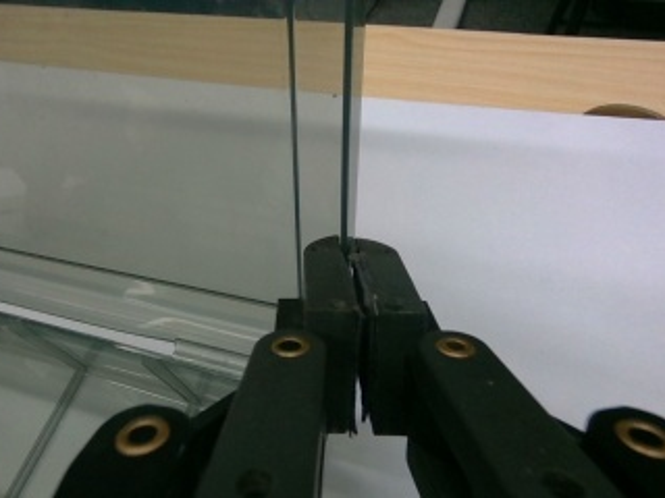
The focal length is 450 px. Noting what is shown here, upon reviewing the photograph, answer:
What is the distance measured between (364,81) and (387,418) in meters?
0.24

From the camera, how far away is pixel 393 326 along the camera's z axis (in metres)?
0.07

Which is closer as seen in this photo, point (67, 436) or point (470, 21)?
point (67, 436)

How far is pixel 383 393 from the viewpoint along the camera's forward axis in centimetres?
7.6

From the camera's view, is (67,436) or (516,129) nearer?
(67,436)

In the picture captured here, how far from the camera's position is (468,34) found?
0.29m

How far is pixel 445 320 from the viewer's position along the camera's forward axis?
0.17 metres

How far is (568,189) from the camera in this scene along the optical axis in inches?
7.52

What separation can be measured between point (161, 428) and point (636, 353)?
0.16 metres

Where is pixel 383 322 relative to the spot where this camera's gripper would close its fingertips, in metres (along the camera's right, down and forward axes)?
(0.005, 0.006, -0.039)

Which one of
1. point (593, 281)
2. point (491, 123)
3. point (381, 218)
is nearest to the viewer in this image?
point (593, 281)

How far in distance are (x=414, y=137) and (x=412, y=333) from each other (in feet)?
0.52

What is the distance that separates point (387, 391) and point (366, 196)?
0.13 m

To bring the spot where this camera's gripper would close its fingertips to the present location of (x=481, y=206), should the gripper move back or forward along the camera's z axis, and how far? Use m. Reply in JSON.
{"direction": "forward", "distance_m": 0.078}

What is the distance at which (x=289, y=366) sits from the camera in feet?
0.21

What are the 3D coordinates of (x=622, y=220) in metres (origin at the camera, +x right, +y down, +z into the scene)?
(0.113, -0.011, 0.181)

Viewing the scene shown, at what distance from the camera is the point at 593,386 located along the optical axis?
0.15 meters

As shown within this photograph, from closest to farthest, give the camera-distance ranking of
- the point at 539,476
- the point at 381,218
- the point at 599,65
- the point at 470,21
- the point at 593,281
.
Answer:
the point at 539,476 → the point at 593,281 → the point at 381,218 → the point at 599,65 → the point at 470,21

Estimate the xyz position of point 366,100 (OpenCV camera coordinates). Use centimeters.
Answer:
(1.7, -7.7, 23.4)

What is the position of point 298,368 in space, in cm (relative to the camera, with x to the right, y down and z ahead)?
(-0.5, 1.7, 6.4)

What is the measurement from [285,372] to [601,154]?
7.53 inches

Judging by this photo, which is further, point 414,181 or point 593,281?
point 414,181

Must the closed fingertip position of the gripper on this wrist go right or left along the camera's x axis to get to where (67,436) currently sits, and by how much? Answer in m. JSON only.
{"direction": "left", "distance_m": 0.095}

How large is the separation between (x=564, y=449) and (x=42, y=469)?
0.17 m

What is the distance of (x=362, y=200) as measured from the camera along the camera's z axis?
0.653ft

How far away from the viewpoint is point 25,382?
164 mm

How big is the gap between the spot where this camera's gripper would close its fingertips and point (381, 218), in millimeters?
83
